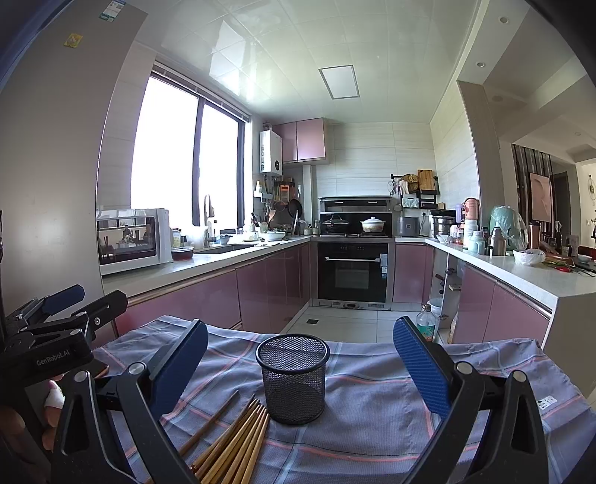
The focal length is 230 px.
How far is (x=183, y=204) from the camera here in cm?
165.1

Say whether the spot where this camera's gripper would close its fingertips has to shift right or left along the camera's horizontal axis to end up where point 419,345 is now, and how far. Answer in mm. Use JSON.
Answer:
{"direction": "right", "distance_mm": 52}

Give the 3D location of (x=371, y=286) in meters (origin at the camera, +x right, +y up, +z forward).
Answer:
(0.780, -0.307, 2.383)

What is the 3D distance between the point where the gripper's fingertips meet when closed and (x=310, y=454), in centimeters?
19.2

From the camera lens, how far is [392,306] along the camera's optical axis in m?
2.33

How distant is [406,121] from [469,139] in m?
1.40

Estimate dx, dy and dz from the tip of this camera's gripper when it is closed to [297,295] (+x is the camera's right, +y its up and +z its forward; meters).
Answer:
(-0.017, -0.332, 2.121)

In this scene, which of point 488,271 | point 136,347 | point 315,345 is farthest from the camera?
point 488,271

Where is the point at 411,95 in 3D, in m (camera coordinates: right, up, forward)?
(1.161, 1.682, 1.707)

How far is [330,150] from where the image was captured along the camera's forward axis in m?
2.82

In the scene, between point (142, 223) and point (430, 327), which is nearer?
point (142, 223)

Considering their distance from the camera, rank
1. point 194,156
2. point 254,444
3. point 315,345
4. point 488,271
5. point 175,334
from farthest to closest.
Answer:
point 194,156
point 488,271
point 175,334
point 315,345
point 254,444

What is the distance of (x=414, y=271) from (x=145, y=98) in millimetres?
2864

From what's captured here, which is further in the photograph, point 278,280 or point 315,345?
point 278,280

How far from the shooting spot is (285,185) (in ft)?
9.50

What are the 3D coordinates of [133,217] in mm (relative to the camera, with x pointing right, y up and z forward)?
(-672, 164, 737)

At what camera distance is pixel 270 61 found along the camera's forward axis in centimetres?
133.7

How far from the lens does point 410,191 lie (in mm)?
2514

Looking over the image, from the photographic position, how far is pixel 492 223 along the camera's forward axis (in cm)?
120.0

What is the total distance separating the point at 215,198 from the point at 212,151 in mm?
484

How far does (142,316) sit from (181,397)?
0.50 metres

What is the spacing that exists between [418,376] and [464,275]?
53.01 inches

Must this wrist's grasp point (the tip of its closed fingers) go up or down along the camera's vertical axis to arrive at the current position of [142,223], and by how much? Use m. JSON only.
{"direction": "up", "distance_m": 0.177}

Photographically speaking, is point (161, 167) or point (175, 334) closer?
point (175, 334)

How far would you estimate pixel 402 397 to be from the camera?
26.2cm

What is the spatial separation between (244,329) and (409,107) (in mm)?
2758

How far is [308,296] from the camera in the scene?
101.85 inches
